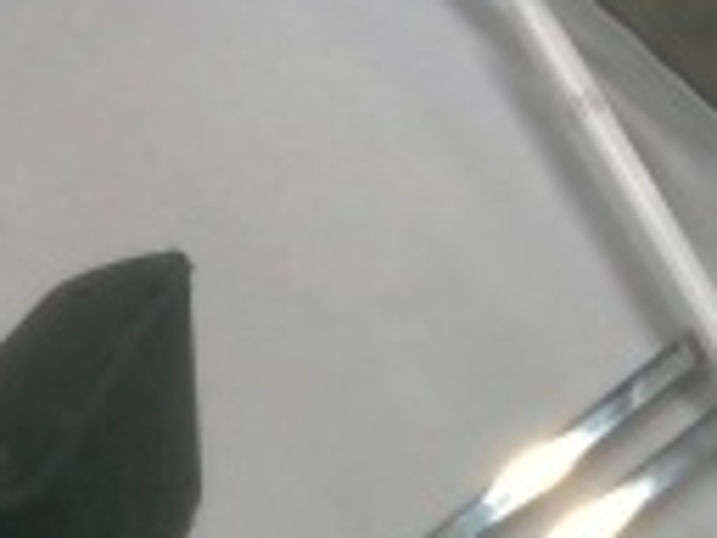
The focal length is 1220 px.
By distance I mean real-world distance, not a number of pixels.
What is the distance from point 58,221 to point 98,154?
0.056 ft

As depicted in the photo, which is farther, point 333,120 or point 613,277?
point 333,120

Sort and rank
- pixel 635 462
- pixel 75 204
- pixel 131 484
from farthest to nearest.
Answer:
pixel 75 204 > pixel 635 462 > pixel 131 484

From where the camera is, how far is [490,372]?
0.691 feet

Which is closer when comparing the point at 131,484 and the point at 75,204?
the point at 131,484

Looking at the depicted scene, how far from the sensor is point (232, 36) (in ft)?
0.847

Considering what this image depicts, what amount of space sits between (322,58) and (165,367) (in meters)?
0.168

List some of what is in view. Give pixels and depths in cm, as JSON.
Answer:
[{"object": "paired metal chopsticks", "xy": [585, 523], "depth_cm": 19.4}]

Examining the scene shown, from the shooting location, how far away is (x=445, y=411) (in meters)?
0.207

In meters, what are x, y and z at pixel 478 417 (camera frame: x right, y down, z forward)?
(0.021, 0.025, 0.206)

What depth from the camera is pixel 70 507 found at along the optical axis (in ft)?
0.240

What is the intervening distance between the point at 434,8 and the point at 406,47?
13 millimetres

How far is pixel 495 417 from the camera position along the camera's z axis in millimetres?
206

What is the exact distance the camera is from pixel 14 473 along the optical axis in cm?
7.1

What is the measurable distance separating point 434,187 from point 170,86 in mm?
60

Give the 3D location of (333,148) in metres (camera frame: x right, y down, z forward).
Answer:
(-0.004, -0.024, 0.240)

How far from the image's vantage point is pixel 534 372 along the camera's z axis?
0.210 m

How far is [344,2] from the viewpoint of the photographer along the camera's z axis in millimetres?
261
